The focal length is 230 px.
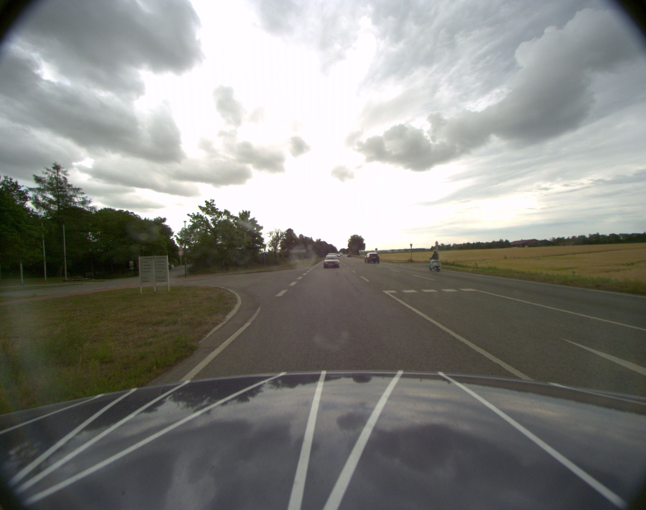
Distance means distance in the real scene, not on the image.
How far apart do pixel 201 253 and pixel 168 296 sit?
24.2 meters

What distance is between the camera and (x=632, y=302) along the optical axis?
683cm

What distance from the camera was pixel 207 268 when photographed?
32.0m

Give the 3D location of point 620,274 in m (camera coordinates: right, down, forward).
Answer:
(17.67, 1.01, 13.54)

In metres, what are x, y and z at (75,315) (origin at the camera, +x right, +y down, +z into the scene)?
(-7.59, 1.75, 6.91)

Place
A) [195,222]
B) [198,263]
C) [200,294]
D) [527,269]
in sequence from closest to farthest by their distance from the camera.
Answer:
[200,294] → [527,269] → [195,222] → [198,263]

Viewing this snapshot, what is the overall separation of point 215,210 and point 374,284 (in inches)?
1041

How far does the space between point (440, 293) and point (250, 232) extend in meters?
34.8

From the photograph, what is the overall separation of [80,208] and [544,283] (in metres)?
50.6

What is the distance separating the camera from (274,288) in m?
11.7

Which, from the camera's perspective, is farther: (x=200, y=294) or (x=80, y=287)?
(x=80, y=287)

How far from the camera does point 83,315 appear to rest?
6806 mm

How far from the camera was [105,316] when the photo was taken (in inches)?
258

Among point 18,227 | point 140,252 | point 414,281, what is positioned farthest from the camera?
point 140,252

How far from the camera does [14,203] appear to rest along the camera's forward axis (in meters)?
20.0

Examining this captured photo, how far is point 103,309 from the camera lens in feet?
24.8

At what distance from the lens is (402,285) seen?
11.3m

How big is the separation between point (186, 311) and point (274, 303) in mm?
2676

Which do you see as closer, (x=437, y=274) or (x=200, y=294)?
(x=200, y=294)

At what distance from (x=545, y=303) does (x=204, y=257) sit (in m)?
35.0

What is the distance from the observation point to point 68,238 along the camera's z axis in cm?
3060

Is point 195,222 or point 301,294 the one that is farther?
point 195,222

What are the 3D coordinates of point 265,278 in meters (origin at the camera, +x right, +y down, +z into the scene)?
(-4.61, 1.63, 17.84)
